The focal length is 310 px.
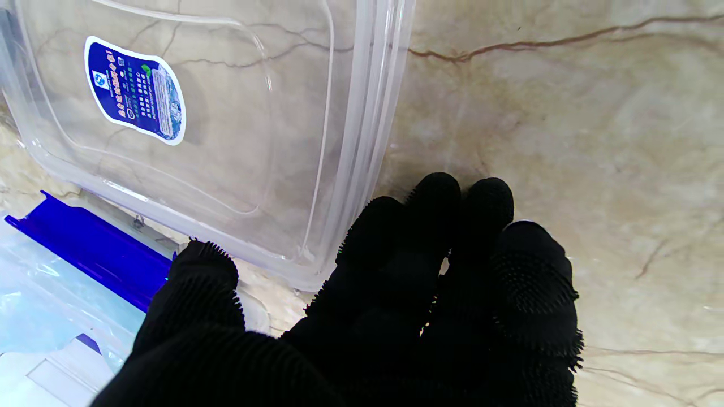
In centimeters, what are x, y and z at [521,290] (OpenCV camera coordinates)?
(4.3, 2.0, 7.9)

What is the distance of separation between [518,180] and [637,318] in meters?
0.070

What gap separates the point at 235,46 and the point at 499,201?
115 mm

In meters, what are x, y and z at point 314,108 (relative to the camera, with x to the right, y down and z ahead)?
(-0.016, -0.041, 0.121)

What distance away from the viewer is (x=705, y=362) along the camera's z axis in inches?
4.31

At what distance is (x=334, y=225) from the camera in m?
0.148

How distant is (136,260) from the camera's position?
7.51 inches

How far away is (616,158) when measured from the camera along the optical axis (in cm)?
9.0

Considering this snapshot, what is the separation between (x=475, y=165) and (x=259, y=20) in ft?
0.305

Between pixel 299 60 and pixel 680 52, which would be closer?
pixel 680 52

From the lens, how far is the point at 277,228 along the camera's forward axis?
6.48 inches

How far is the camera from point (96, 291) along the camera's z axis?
18.1cm

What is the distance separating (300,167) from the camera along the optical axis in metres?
0.138

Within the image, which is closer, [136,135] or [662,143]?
[662,143]

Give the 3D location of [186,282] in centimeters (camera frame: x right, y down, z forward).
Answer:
(-4.9, 2.0, 9.0)

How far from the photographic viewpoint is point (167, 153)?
169 millimetres

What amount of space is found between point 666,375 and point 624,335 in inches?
1.00

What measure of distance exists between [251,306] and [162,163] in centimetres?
11.0

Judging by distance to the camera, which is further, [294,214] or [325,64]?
[294,214]

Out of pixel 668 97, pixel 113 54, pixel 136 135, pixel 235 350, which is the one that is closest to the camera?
pixel 235 350

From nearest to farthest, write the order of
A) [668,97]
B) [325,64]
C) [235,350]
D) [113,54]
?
[235,350]
[668,97]
[325,64]
[113,54]

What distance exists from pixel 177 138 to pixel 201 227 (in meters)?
0.057

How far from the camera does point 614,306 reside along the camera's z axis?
11.3cm
